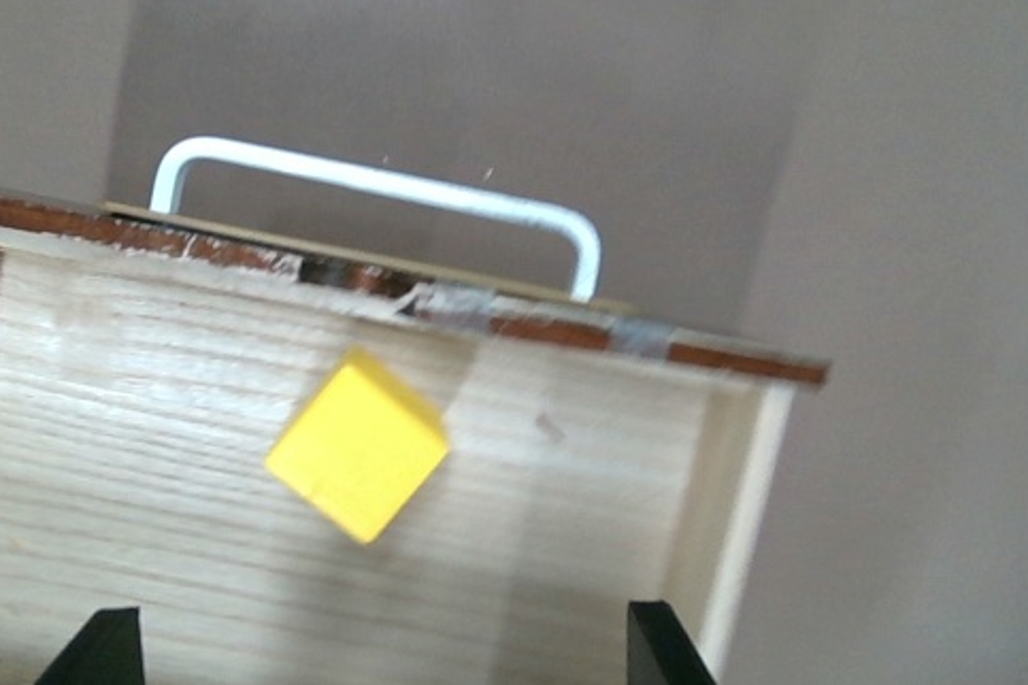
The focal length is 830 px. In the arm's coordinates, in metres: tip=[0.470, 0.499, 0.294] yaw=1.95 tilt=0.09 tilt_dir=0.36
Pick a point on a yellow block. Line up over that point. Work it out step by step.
Yellow block: pixel (365, 443)
Going straight down, the gripper lands at: (406, 406)
Gap right in the picture ≈ -0.015 m
Gap up in the picture ≈ -0.012 m
Picture right, in the arm's axes = (cos(yaw), sin(yaw)) = (cos(1.95), sin(1.95)) = (-0.370, 0.929)
Picture up, in the arm's axes = (-sin(yaw), cos(yaw)) = (-0.929, -0.370)
Move = gap right * picture right + gap up * picture up = -0.015 * (-0.370, 0.929) + (-0.012) * (-0.929, -0.370) = (0.017, -0.009) m
New position = tip + move = (0.470, 0.499) + (0.017, -0.009) = (0.487, 0.490) m
Distance to move = sqrt(0.017^2 + (-0.009)^2) = 0.019 m
Lined up to begin with (within 0.02 m)? 0.019 < 0.02, so yes
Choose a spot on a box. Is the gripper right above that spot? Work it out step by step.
Box: pixel (90, 371)
Going straight down, the gripper lands at: (406, 406)
Gap right in the picture ≈ -0.131 m
Gap up in the picture ≈ 0.004 m
Picture right, in the arm's axes = (cos(yaw), sin(yaw)) = (cos(1.95), sin(1.95)) = (-0.370, 0.929)
Picture up, in the arm's axes = (-sin(yaw), cos(yaw)) = (-0.929, -0.370)
Move = gap right * picture right + gap up * picture up = -0.131 * (-0.370, 0.929) + 0.004 * (-0.929, -0.370) = (0.045, -0.123) m
New position = tip + move = (0.470, 0.499) + (0.045, -0.123) = (0.515, 0.376) m
Distance to move = sqrt(0.045^2 + (-0.123)^2) = 0.131 m
Lined up (within 0.02 m)? 0.131 >= 0.02, so no
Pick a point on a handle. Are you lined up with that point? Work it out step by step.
Handle: pixel (558, 220)
Going straight down, the gripper lands at: (406, 406)
Gap right in the picture ≈ 0.056 m
Gap up in the picture ≈ 0.066 m
Picture right, in the arm's axes = (cos(yaw), sin(yaw)) = (cos(1.95), sin(1.95)) = (-0.370, 0.929)
Picture up, in the arm's axes = (-sin(yaw), cos(yaw)) = (-0.929, -0.370)
Move = gap right * picture right + gap up * picture up = 0.056 * (-0.370, 0.929) + 0.066 * (-0.929, -0.370) = (-0.082, 0.028) m
New position = tip + move = (0.470, 0.499) + (-0.082, 0.028) = (0.388, 0.527) m
Distance to move = sqrt((-0.082)^2 + 0.028^2) = 0.087 m
Lined up (within 0.02 m)? 0.087 >= 0.02, so no
